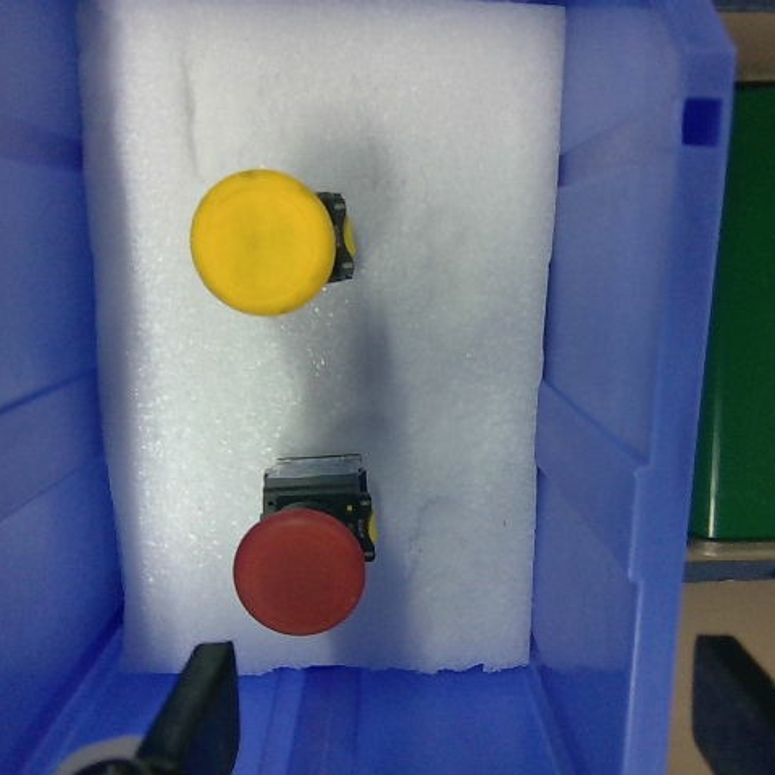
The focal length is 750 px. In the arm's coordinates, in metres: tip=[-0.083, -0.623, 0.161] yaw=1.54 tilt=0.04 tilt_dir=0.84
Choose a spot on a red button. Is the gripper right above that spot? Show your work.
Red button: pixel (297, 569)
Spot straight below the gripper: (424, 491)
Offset right in the image ≈ -0.041 m
Offset up in the image ≈ -0.001 m
Image right, in the arm's axes = (cos(yaw), sin(yaw)) = (cos(1.54), sin(1.54)) = (0.031, 1.000)
Image up, in the arm's axes = (-sin(yaw), cos(yaw)) = (-1.000, 0.031)
Move = offset right · image right + offset up · image up = -0.041 · (0.031, 1.000) + (-0.001) · (-1.000, 0.031) = (0.000, -0.041) m
Target = tip + move = (-0.083, -0.623) + (0.000, -0.041) = (-0.083, -0.664) m
Length of the move = √(0.000² + (-0.041)²) = 0.041 m
Lined up (within 0.02 m)? 0.041 ≥ 0.02, so no
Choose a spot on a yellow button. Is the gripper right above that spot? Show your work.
Yellow button: pixel (262, 241)
Spot straight below the gripper: (424, 491)
Offset right in the image ≈ -0.046 m
Offset up in the image ≈ 0.092 m
Image right, in the arm's axes = (cos(yaw), sin(yaw)) = (cos(1.54), sin(1.54)) = (0.031, 1.000)
Image up, in the arm's axes = (-sin(yaw), cos(yaw)) = (-1.000, 0.031)
Move = offset right · image right + offset up · image up = -0.046 · (0.031, 1.000) + 0.092 · (-1.000, 0.031) = (-0.093, -0.043) m
Target = tip + move = (-0.083, -0.623) + (-0.093, -0.043) = (-0.176, -0.666) m
Length of the move = √((-0.093)² + (-0.043)²) = 0.102 m
Lined up (within 0.02 m)? 0.102 ≥ 0.02, so no
